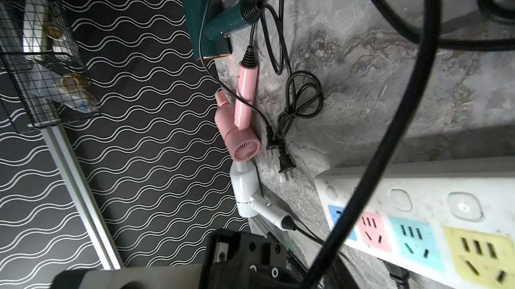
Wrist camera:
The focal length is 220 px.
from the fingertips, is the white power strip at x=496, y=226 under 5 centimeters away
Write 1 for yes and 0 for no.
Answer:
0
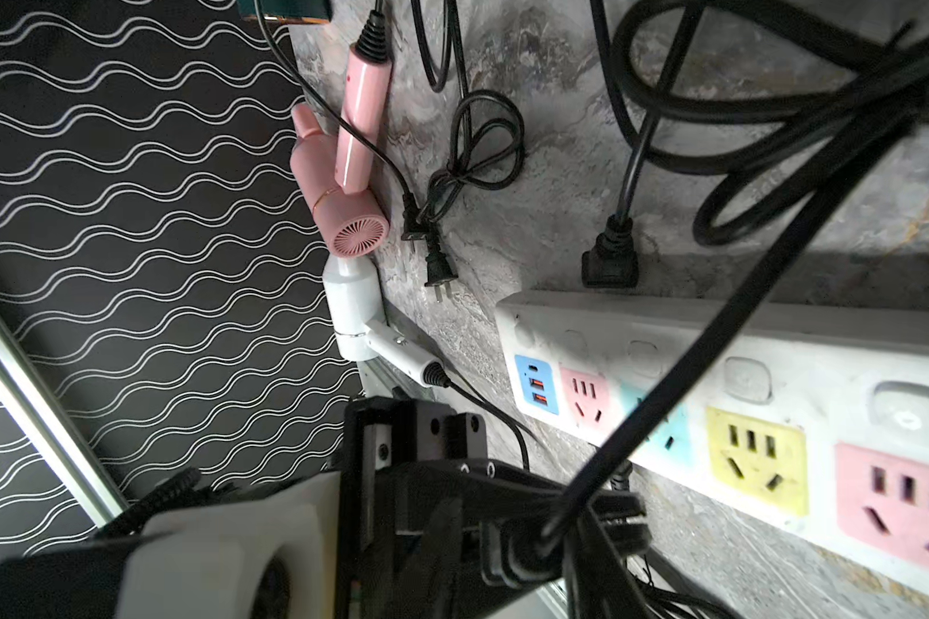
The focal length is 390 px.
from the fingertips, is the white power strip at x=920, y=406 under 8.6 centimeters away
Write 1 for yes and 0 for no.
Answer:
0
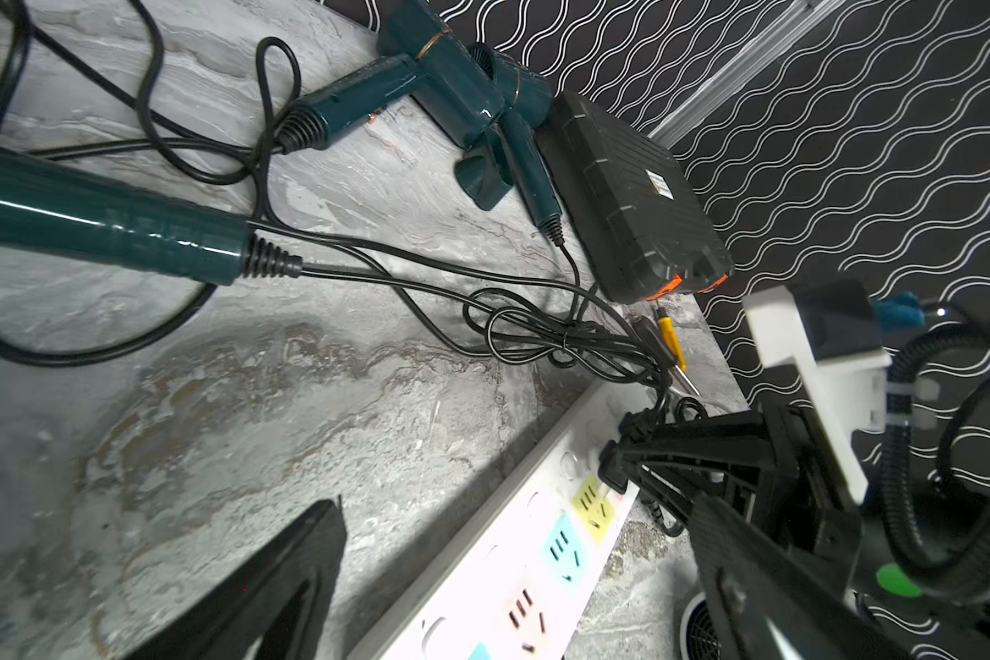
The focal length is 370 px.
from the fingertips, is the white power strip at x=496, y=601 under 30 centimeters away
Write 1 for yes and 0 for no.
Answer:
1
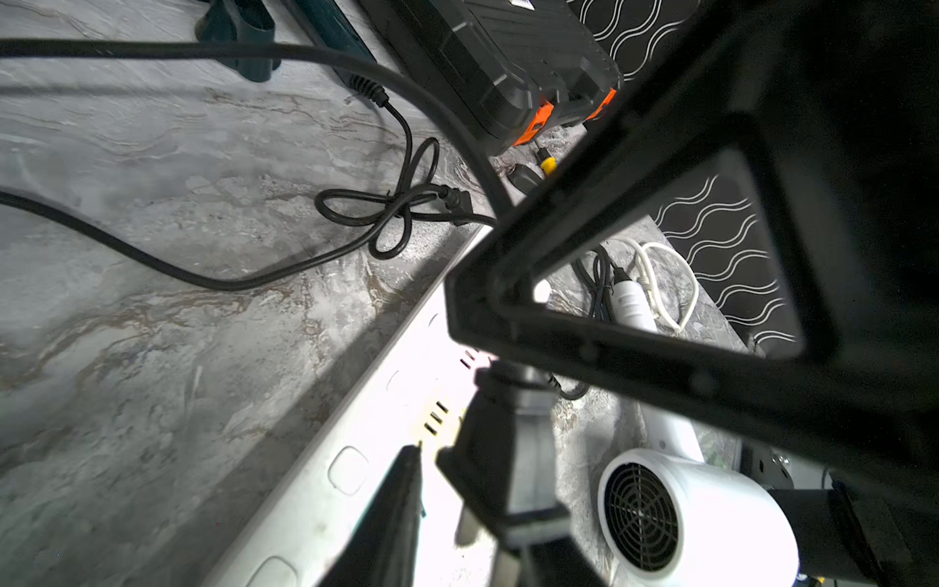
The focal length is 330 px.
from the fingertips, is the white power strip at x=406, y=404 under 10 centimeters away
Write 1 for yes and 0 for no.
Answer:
1
